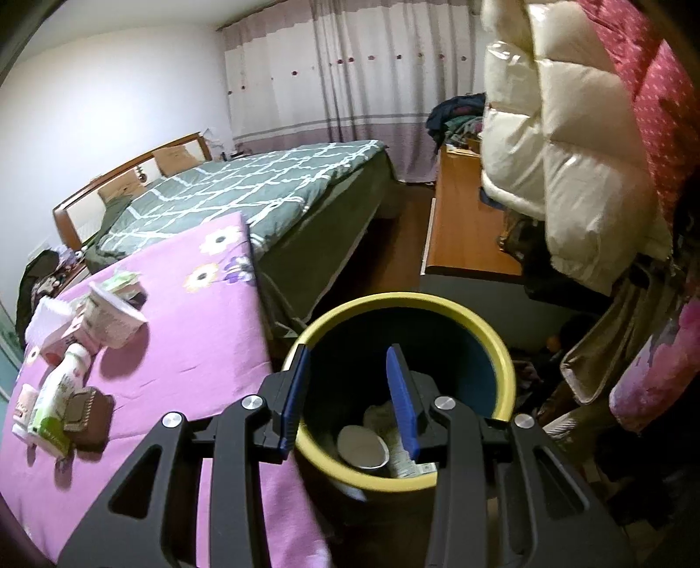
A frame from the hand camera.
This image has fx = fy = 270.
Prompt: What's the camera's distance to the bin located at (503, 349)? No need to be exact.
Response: 0.24 meters, roughly.

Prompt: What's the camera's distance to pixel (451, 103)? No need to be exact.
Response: 1.66 meters, roughly.

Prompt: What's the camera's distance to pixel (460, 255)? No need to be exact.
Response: 0.61 meters, roughly.

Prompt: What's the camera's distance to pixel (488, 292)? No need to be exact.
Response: 0.56 meters, roughly.

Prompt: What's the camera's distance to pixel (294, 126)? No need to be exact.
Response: 2.74 meters, roughly.

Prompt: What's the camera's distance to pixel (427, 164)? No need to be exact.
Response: 2.53 meters, roughly.

